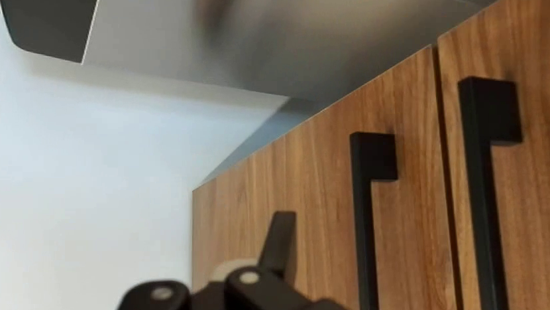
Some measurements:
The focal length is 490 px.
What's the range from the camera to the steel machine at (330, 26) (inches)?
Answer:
Approx. 24.3 inches.
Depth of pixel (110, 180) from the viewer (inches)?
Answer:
Approx. 31.7 inches.
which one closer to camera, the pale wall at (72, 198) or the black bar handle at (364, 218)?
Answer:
The black bar handle.
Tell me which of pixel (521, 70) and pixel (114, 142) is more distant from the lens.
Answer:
Pixel (114, 142).
